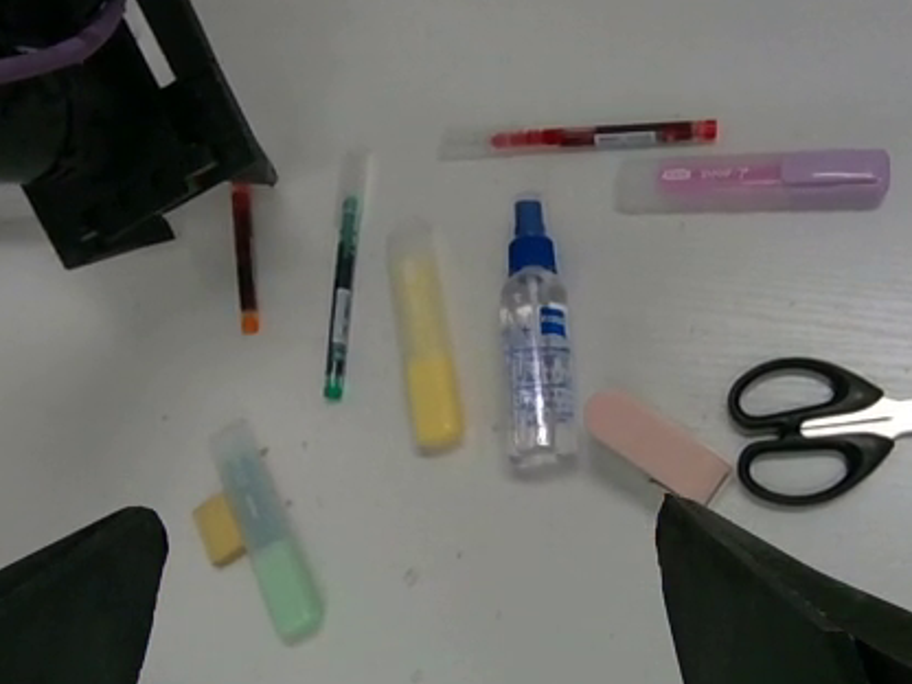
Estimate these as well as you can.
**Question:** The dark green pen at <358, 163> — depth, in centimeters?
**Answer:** 48.3 cm

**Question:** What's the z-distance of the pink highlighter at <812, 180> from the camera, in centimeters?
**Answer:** 38.2 cm

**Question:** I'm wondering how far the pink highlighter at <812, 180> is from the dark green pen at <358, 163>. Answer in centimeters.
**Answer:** 23.6 cm

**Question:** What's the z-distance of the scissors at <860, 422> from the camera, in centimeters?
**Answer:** 35.9 cm

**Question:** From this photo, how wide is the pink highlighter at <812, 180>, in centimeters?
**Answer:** 2.6 cm

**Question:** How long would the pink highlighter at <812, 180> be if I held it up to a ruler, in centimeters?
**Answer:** 11.9 cm

